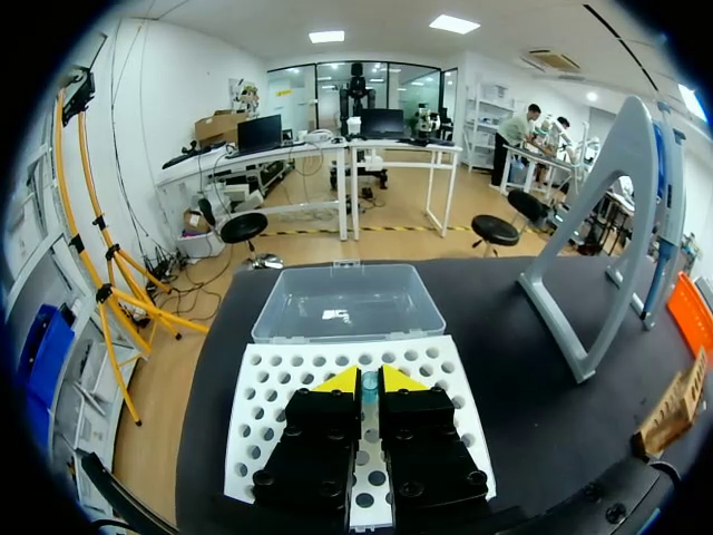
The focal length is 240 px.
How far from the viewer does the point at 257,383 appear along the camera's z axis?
0.363 feet

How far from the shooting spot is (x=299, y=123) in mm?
4388

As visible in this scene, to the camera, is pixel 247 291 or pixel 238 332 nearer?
pixel 238 332

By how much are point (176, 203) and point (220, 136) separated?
1033 mm

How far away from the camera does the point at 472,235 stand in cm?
191.2

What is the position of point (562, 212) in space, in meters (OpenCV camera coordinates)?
(2.201, -0.761, 1.948)

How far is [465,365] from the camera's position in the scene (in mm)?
191

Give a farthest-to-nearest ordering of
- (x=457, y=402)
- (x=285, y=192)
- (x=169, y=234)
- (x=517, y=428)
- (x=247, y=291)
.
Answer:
1. (x=285, y=192)
2. (x=169, y=234)
3. (x=247, y=291)
4. (x=517, y=428)
5. (x=457, y=402)

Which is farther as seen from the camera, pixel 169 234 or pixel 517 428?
pixel 169 234

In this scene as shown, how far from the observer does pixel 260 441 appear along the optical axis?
85 millimetres

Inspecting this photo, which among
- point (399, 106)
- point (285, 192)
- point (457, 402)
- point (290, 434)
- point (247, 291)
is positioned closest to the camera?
point (290, 434)

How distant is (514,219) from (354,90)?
2.342 metres

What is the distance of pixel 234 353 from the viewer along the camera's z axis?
0.635ft

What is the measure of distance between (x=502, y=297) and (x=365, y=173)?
2.937 m

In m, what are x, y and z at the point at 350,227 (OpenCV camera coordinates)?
(-0.152, -0.428, 1.949)

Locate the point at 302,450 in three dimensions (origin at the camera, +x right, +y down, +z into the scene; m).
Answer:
(-0.022, 0.056, 0.060)

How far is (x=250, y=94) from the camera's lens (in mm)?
2832

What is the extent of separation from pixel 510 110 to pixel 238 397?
208.66 inches

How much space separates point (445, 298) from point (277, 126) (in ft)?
5.671

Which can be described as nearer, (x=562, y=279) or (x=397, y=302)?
(x=397, y=302)

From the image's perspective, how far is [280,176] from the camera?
3235 millimetres

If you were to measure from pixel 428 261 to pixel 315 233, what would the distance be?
172.3cm

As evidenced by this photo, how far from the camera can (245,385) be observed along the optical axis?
11.1 cm
